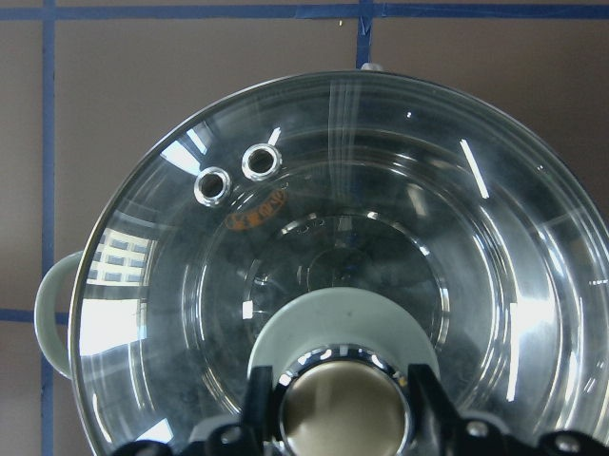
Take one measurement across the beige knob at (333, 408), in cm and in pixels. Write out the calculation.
Actual size ≈ 3.6 cm
Edge pixels: (283, 408), (403, 408)
Size in pixels = 403 − 283 = 120 px
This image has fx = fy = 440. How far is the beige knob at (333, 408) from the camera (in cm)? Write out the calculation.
Depth = focal length × actual size / size in pixels = 440 × 3.6 / 120 = 13.2 cm
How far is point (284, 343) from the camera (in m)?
0.154
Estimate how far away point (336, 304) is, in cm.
15.9
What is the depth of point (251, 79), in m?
0.325
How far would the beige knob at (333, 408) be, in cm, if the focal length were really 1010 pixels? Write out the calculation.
Depth = focal length × actual size / size in pixels = 1010 × 3.6 / 120 = 30.3 cm
